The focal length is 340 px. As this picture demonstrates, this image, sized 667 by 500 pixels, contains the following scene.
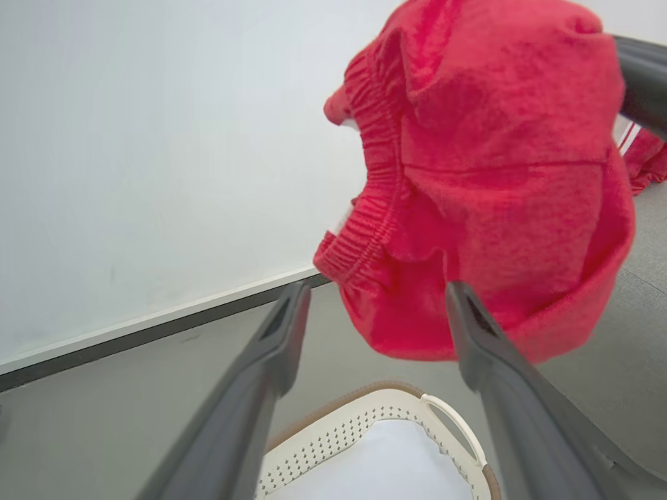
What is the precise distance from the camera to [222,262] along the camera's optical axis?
2.473ft

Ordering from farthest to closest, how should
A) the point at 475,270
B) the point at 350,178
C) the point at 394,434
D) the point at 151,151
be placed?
the point at 350,178 > the point at 151,151 > the point at 394,434 > the point at 475,270

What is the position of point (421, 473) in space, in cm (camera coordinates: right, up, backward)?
(12.4, -31.9, -45.2)

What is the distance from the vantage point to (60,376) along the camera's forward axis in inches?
28.07

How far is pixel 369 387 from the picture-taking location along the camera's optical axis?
0.473 metres

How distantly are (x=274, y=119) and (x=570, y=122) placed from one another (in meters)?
0.618

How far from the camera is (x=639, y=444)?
1.264ft

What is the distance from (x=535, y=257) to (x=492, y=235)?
0.016 metres

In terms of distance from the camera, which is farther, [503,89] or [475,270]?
[475,270]

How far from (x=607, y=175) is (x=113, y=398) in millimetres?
817

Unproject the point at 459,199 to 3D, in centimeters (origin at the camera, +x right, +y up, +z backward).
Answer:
(4.3, 1.7, -11.4)

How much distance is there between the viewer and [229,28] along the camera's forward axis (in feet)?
1.821

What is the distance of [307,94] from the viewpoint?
0.649 meters

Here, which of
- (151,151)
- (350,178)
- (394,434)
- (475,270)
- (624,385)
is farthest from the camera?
(350,178)

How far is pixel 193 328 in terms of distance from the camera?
0.798 m

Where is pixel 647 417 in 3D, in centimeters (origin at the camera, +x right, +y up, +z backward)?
(39.6, -21.2, -36.8)

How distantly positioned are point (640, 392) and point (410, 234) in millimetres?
459

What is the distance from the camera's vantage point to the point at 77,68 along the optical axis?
51.1cm

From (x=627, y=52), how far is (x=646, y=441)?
515 mm

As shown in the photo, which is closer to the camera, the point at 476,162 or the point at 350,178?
the point at 476,162

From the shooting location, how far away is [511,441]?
0.058 meters

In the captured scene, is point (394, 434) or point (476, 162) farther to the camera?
point (394, 434)

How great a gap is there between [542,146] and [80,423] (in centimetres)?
81.6
